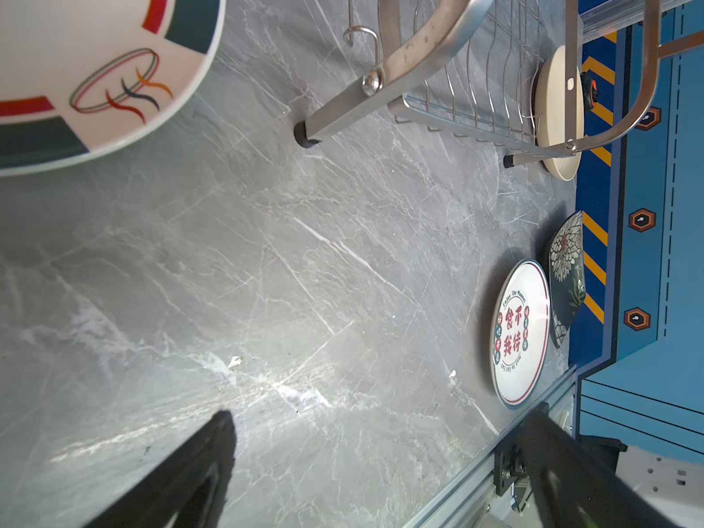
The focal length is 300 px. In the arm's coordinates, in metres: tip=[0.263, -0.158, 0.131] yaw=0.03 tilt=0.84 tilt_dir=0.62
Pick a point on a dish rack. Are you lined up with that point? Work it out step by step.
Dish rack: pixel (341, 112)
Where the gripper would land if lowered straight down: (243, 341)
Offset right in the image ~ 0.034 m
Offset up in the image ~ 0.121 m
Image right, in the arm's axes = (cos(yaw), sin(yaw)) = (cos(0.03), sin(0.03)) = (1.000, 0.030)
Image up, in the arm's axes = (-sin(yaw), cos(yaw)) = (-0.030, 1.000)
Move = offset right * image right + offset up * image up = 0.034 * (1.000, 0.030) + 0.121 * (-0.030, 1.000) = (0.030, 0.122) m
Goal = tip + move = (0.263, -0.158) + (0.030, 0.122) = (0.293, -0.036) m
Distance to move = sqrt(0.030**2 + 0.122**2) = 0.126 m
Lined up (within 0.02 m)? 0.126 >= 0.02, so no
